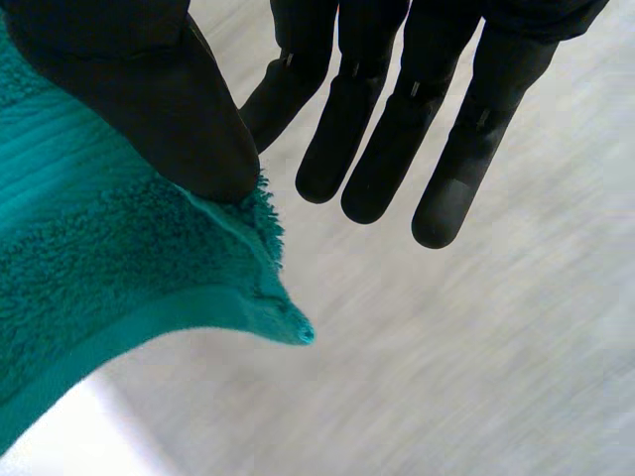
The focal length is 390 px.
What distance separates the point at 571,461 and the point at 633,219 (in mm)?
330

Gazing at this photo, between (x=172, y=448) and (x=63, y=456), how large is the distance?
0.150 metres

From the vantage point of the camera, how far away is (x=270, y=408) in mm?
512

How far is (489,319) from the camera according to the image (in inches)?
20.14

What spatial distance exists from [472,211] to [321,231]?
0.199 m

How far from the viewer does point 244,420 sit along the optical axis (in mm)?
513

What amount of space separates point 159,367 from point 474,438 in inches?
16.88

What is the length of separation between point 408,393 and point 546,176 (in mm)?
337

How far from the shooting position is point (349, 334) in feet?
1.678

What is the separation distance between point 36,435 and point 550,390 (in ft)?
1.968

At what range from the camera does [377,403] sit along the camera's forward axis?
0.512 meters

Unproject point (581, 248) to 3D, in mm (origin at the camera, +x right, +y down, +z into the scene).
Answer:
(352, 18, 508)

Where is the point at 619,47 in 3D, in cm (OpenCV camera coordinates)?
(39.3, -24.2, 49.9)

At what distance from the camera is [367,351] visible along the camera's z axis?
1.679 ft

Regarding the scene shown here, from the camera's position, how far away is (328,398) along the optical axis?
20.04 inches

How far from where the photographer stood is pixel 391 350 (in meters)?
0.512

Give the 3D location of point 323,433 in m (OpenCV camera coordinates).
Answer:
(0.013, 0.261, 0.510)

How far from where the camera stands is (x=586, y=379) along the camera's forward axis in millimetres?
510
